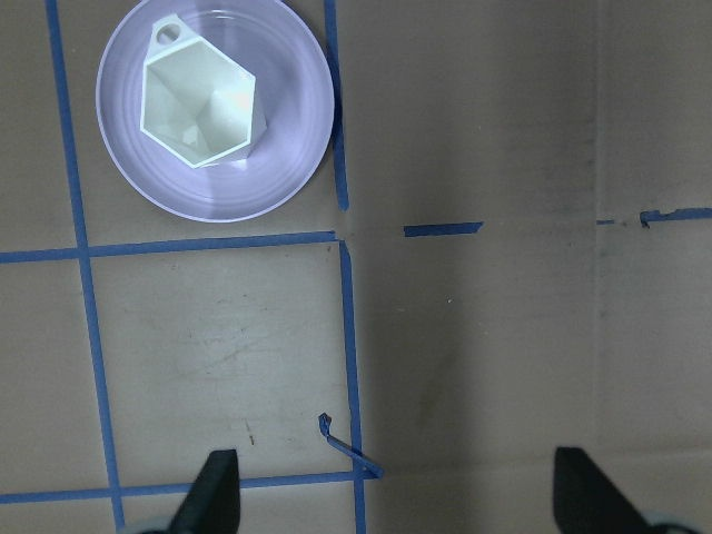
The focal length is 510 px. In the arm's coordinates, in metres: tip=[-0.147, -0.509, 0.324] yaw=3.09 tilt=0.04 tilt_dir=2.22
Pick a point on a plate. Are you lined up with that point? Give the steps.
Plate: at (260, 33)
Going straight down, the gripper lands at: (362, 281)
Error right in the picture ≈ -0.086 m
Error up in the picture ≈ 0.220 m
Picture right, in the arm's axes = (cos(yaw), sin(yaw)) = (cos(3.09), sin(3.09)) = (-0.999, 0.052)
Picture up, in the arm's axes = (-sin(yaw), cos(yaw)) = (-0.052, -0.999)
Move = error right × picture right + error up × picture up = -0.086 × (-0.999, 0.052) + 0.220 × (-0.052, -0.999) = (0.074, -0.224) m
New position = tip + move = (-0.147, -0.509) + (0.074, -0.224) = (-0.073, -0.733) m
Distance to move = √(0.074² + (-0.224)²) = 0.236 m
Lined up (within 0.02 m)? 0.236 ≥ 0.02, so no
